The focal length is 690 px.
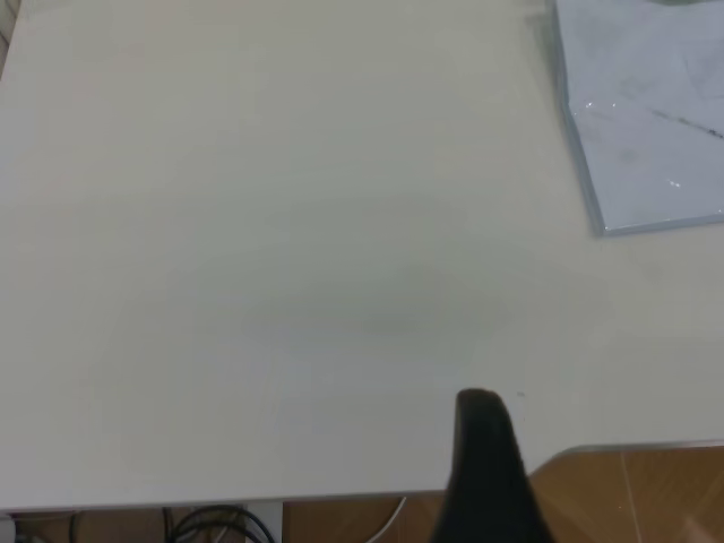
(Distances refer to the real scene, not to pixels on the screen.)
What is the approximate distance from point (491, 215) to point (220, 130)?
234 millimetres

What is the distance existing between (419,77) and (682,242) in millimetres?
251

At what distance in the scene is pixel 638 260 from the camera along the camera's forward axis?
0.514 meters

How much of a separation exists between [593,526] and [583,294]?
844 millimetres

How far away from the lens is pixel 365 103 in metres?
0.584

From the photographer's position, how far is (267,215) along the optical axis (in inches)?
21.23

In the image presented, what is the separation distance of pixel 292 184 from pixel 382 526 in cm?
81.5

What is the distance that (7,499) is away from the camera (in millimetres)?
451

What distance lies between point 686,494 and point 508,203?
0.921 m

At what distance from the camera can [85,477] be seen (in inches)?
17.91

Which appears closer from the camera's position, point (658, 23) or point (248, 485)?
point (248, 485)

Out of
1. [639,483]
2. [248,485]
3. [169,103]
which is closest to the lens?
[248,485]

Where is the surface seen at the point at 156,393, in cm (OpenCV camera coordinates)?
(-14.6, 7.8, 47.9)

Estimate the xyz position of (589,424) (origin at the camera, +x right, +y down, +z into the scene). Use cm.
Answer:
(14.5, 9.6, 46.1)

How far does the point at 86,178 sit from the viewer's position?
21.98 inches

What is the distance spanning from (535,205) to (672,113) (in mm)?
141

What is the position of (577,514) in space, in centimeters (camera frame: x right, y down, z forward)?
(36.0, 40.7, 121.1)

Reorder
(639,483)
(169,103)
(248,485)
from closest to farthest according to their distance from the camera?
(248,485)
(169,103)
(639,483)

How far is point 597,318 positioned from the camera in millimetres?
495

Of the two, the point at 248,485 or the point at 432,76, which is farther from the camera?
the point at 432,76

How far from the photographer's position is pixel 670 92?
57.3 centimetres

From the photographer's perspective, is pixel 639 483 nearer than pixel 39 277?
No

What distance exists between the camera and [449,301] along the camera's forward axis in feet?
1.652
